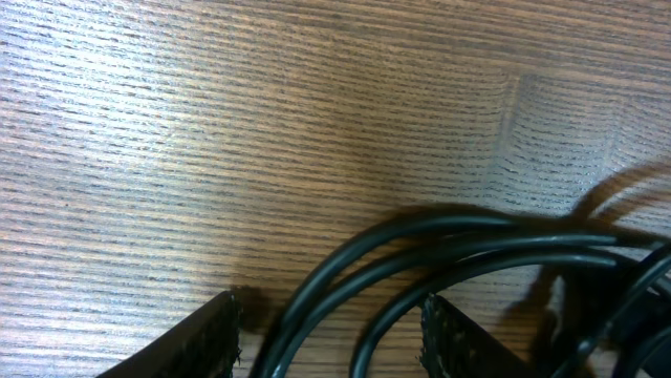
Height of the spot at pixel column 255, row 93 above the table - 0 mm
